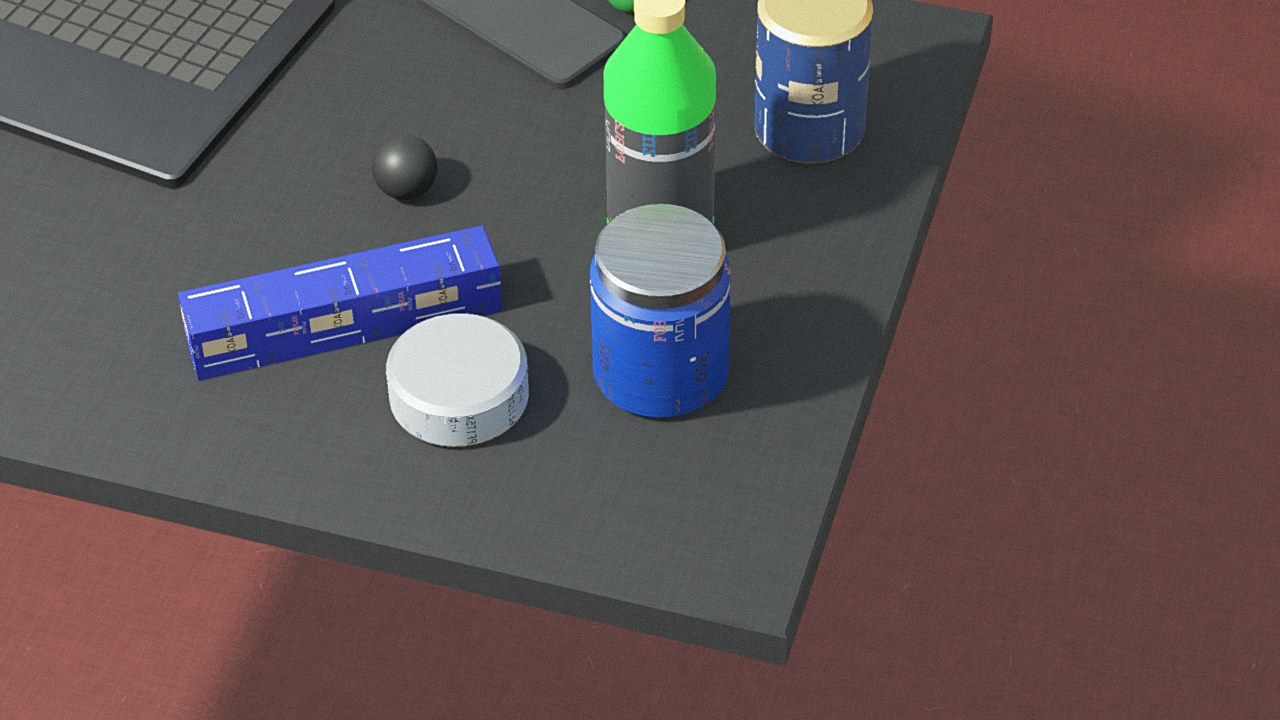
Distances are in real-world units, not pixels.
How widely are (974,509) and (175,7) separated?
1212 millimetres

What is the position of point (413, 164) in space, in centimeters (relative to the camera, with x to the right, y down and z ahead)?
(-14.6, -12.6, 182.8)

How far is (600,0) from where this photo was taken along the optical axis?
1994mm

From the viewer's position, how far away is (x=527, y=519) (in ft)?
5.49

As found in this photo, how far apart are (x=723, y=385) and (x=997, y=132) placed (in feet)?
5.32

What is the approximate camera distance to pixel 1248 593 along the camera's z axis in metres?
2.83

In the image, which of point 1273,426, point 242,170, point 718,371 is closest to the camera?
point 718,371

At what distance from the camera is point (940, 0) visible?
345.3 cm

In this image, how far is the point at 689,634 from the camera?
5.373 ft

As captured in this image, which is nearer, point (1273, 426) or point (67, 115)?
point (67, 115)

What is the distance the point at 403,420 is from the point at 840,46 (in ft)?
1.21

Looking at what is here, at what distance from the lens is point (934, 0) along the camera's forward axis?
3.45 m

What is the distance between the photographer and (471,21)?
6.455 feet

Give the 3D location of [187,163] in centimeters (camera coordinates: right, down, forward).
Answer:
(-29.8, -12.9, 186.7)

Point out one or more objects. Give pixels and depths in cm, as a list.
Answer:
- ball [404,166]: 182.7 cm
- jar [660,310]: 165.7 cm

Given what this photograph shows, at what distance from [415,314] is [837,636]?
1123mm

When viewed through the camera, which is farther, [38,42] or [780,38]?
[38,42]

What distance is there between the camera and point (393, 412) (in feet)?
5.65
